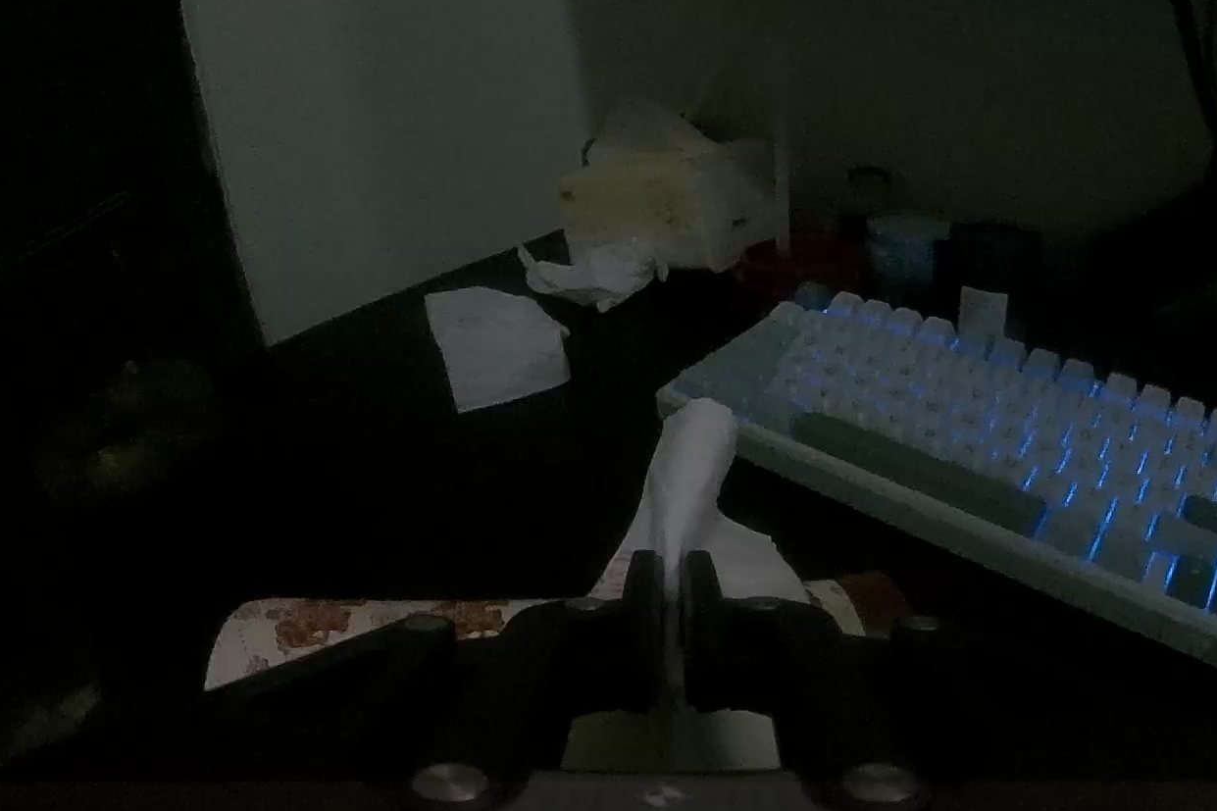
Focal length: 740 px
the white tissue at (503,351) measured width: 3 in.
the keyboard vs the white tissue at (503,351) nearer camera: The keyboard.
